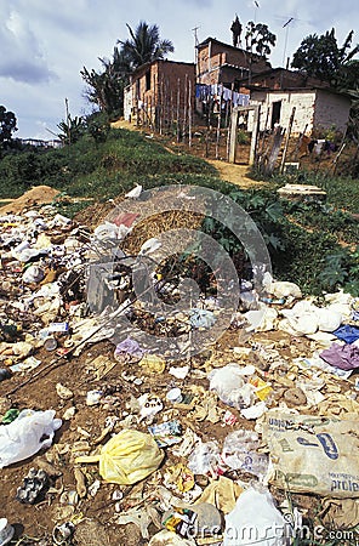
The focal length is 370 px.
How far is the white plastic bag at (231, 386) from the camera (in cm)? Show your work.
Endpoints: (209, 387), (252, 388)
Real span ≈ 27.8 cm
Span in the image = sqrt((252 - 209)^2 + (388 - 387)^2) = 43 px
Depth = focal length * real span / span in the image = 370 * 27.8 / 43 = 239.2 cm
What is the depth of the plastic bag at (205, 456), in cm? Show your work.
Endpoints: (203, 442), (203, 475)
Real span ≈ 16.9 cm
Span in the image = 475 - 442 = 33 px
Depth = focal length * real span / span in the image = 370 * 16.9 / 33 = 189.5 cm
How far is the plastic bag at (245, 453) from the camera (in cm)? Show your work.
Endpoints: (245, 429), (245, 473)
Real span ≈ 22.7 cm
Span in the image = 473 - 429 = 44 px
Depth = focal length * real span / span in the image = 370 * 22.7 / 44 = 190.9 cm
